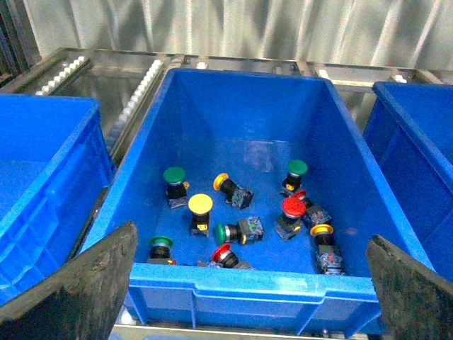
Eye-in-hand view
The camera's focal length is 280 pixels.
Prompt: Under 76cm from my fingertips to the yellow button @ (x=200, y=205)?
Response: Yes

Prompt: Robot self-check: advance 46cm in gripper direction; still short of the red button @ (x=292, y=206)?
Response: No

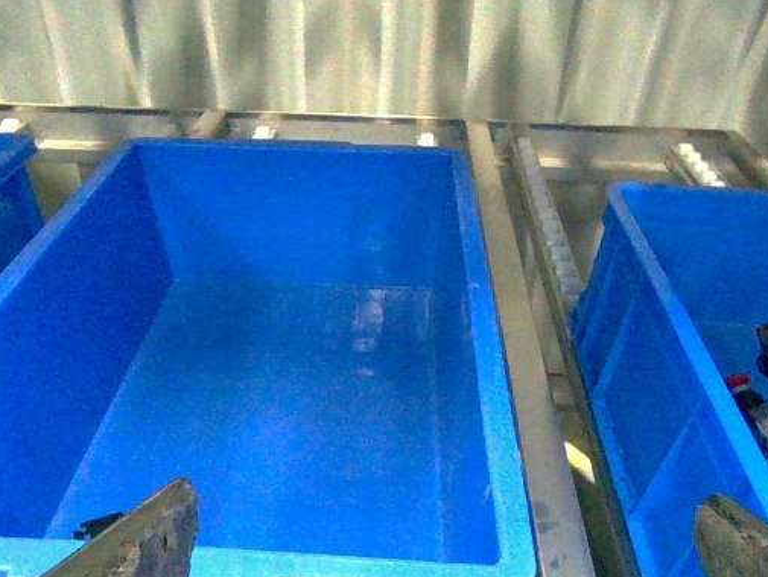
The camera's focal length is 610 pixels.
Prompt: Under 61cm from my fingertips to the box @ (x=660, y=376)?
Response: Yes

